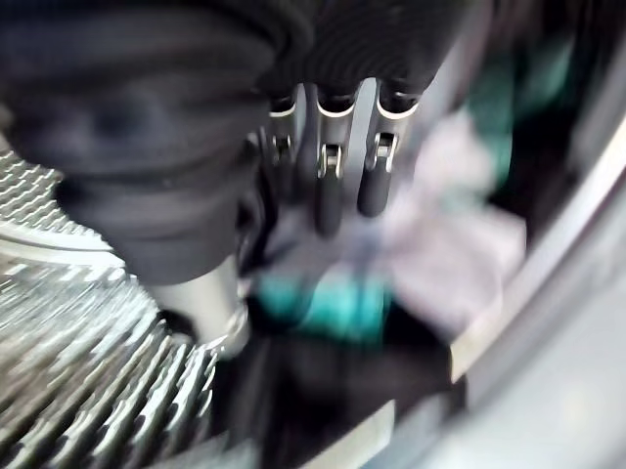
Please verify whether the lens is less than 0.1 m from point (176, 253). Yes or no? Yes
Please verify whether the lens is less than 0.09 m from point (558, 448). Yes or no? No
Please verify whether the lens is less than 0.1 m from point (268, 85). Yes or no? Yes
